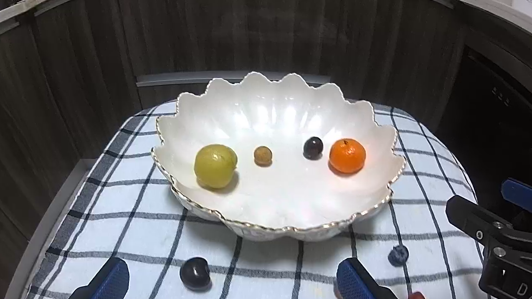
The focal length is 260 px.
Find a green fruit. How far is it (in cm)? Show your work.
Position in the image: (215, 165)
Endpoints: (208, 189), (220, 144)
Size in the image = √((220 - 208)² + (189 - 144)²) = 47 px
True size ≈ 5.0 cm
Depth = focal length × true size / size in the image = 260 × 5.0 / 47 = 27.7 cm
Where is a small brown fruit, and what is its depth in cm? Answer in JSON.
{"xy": [262, 155], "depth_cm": 30.6}
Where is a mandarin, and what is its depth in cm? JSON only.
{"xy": [348, 155], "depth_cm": 28.0}
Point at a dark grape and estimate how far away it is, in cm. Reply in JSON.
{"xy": [313, 147], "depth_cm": 31.0}
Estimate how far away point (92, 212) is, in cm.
27.6
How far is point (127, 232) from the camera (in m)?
0.259
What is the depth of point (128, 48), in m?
0.635
